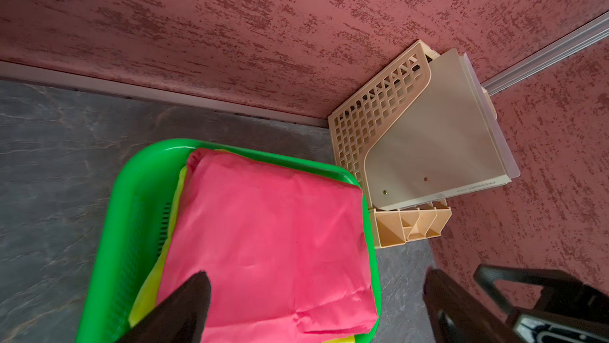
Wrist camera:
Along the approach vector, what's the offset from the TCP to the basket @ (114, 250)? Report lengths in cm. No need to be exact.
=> roughly 9 cm
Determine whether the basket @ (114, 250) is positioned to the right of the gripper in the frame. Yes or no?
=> no
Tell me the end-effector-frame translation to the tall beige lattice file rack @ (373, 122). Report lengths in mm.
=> 118 mm right, 71 mm down, 391 mm forward
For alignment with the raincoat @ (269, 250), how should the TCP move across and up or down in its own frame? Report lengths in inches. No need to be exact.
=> 2 in left, 5 in down
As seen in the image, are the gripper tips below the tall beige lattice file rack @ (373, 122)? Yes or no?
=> yes
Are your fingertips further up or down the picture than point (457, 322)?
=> up
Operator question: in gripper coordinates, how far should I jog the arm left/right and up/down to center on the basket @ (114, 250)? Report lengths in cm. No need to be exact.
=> 20 cm left, 9 cm down
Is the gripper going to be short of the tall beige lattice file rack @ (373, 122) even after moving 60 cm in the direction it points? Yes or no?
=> no
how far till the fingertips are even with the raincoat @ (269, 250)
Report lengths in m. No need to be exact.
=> roughly 0.13 m
